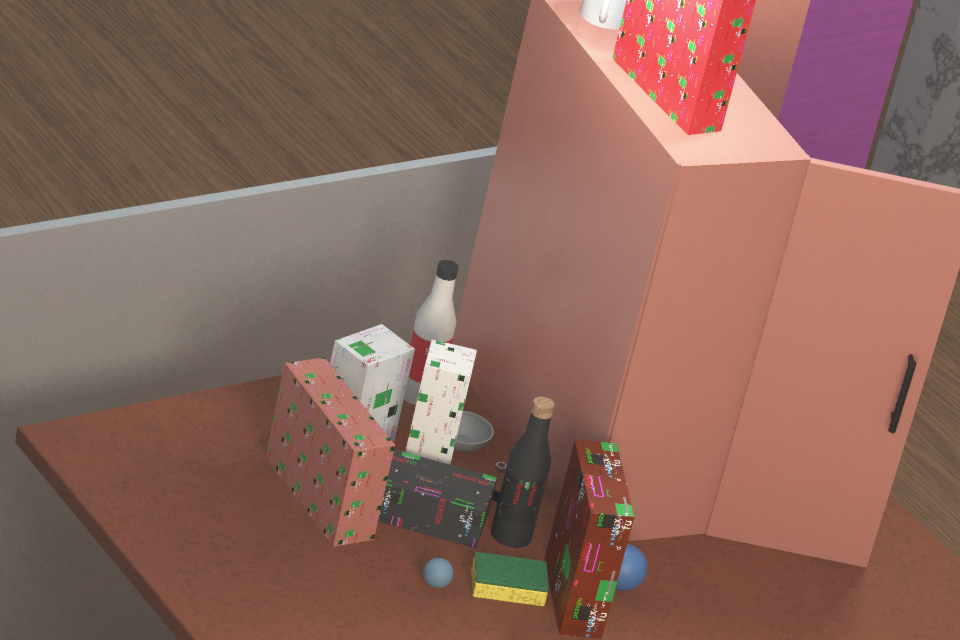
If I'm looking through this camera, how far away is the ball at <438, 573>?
5.3 metres.

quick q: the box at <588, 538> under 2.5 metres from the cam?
No.

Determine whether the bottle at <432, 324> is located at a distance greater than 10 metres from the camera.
No.

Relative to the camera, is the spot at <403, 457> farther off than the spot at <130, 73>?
No.

